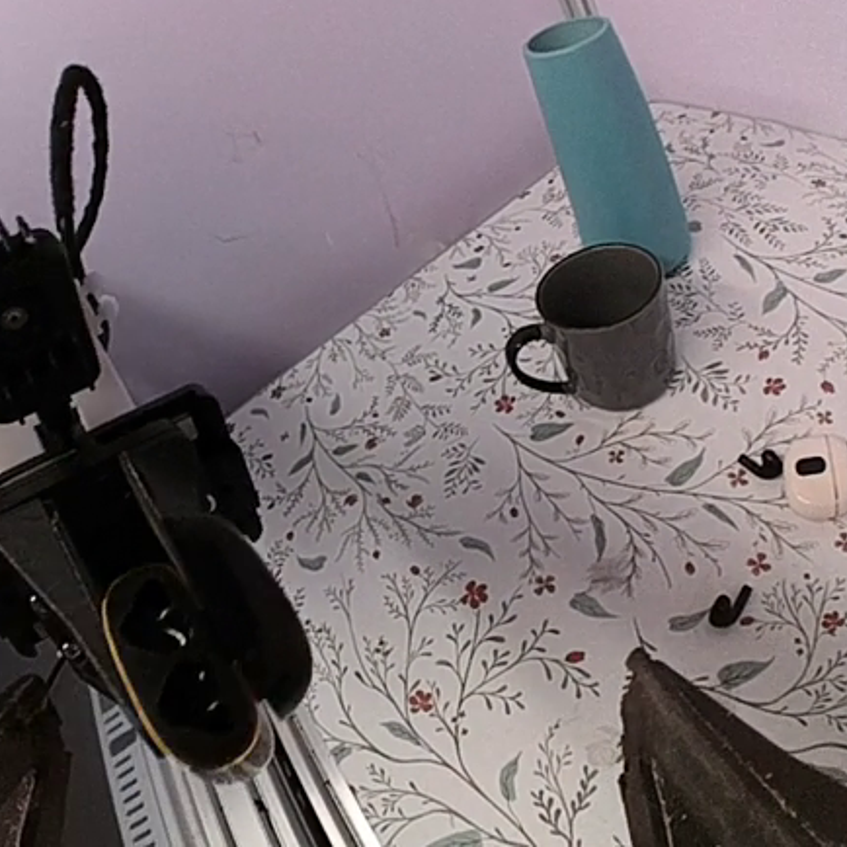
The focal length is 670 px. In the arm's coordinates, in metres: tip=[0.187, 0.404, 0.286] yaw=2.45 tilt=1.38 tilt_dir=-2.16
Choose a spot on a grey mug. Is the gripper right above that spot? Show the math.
Grey mug: at (617, 299)
Where the gripper would land: below the picture
Gap right in the picture ≈ 0.121 m
Gap up in the picture ≈ 0.348 m
Picture right, in the arm's axes = (cos(yaw), sin(yaw)) = (cos(2.45), sin(2.45)) = (-0.770, 0.638)
Picture up, in the arm's axes = (-sin(yaw), cos(yaw)) = (-0.638, -0.770)
Move = gap right * picture right + gap up * picture up = 0.121 * (-0.770, 0.638) + 0.348 * (-0.638, -0.770) = (-0.315, -0.191) m
Target = tip + move = (0.187, 0.404) + (-0.315, -0.191) = (-0.128, 0.213) m
Distance to move = sqrt((-0.315)^2 + (-0.191)^2) = 0.368 m
Lined up (within 0.02 m)? 0.368 >= 0.02, so no
